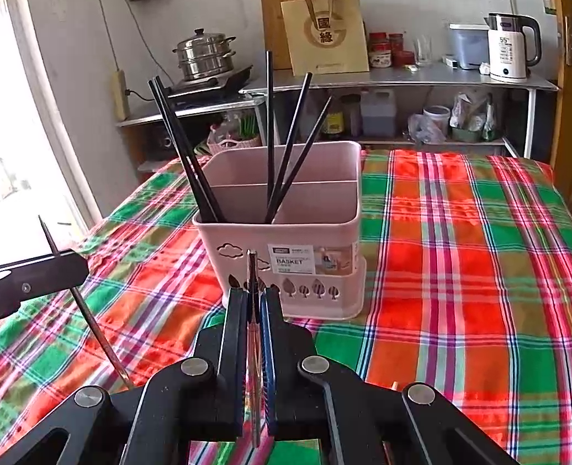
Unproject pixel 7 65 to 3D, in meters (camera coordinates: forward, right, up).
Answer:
(0.947, -1.168, 0.705)

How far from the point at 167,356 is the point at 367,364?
0.620 ft

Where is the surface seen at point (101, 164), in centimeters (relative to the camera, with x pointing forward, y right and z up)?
(134.2, -82.3, 30.1)

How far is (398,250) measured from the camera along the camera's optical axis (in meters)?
0.38

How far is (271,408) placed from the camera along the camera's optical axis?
0.228 feet

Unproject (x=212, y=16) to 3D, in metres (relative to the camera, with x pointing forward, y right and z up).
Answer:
(1.429, -0.346, 1.083)

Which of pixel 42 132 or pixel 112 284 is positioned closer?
pixel 112 284

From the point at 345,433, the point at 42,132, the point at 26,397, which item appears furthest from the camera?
the point at 42,132

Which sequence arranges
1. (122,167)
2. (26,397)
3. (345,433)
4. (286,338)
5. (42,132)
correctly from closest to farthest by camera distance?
1. (345,433)
2. (286,338)
3. (26,397)
4. (42,132)
5. (122,167)

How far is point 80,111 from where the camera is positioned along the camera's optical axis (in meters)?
1.18

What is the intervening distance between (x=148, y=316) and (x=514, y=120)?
152.0 cm

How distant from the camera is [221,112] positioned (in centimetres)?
137.7

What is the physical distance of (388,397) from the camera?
0.07 metres

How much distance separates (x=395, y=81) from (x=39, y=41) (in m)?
1.36

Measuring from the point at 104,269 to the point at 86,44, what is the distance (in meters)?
1.25

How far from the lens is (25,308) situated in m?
0.37

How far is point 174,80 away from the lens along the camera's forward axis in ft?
5.49

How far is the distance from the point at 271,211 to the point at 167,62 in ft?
5.65

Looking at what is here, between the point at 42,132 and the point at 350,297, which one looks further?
the point at 42,132

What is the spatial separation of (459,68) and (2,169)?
4.23 metres

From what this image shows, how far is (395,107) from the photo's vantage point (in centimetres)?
137.0

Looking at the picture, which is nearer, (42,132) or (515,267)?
(515,267)

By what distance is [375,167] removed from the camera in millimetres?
548
